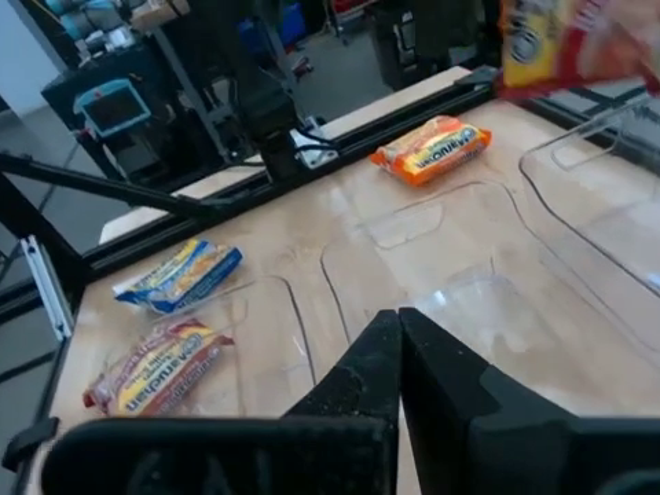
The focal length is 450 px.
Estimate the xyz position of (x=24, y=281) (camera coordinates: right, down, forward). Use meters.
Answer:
(-0.485, 0.054, 0.723)

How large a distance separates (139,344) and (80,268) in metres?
0.262

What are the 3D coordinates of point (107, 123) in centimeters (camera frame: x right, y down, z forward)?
(-115.9, -65.1, 237.3)

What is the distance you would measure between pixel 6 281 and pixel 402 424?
3.247m

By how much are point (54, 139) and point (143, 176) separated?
179.1 cm

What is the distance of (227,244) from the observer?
0.644m

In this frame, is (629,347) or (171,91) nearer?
(629,347)

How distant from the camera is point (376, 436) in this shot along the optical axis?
35 millimetres

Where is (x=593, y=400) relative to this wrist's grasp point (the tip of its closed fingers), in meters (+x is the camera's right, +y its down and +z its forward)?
(0.177, 0.093, 0.205)

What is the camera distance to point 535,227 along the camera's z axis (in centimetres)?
46.3

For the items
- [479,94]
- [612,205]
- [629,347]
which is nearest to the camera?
[629,347]

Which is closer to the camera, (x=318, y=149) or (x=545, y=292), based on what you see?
(x=545, y=292)

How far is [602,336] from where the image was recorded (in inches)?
13.67

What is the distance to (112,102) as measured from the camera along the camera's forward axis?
7.633 feet

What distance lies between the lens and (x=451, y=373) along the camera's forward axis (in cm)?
7.0

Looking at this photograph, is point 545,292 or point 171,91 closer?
point 545,292

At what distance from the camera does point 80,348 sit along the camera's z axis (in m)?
0.581

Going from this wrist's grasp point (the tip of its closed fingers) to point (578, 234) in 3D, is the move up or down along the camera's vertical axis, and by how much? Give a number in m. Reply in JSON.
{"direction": "up", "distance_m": 0.032}

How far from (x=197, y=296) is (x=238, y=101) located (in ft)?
0.861

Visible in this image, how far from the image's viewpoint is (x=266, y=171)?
2.393 ft

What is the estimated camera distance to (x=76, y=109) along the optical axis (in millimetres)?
2342

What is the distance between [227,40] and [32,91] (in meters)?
4.441

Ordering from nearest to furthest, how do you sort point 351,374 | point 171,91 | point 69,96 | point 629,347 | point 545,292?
1. point 351,374
2. point 629,347
3. point 545,292
4. point 69,96
5. point 171,91

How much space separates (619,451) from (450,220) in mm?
501

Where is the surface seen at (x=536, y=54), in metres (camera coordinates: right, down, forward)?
(0.145, -0.135, 0.303)

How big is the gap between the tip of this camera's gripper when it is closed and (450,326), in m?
0.319

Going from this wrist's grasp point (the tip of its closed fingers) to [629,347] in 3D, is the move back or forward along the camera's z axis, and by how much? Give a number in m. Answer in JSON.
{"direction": "forward", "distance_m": 0.225}
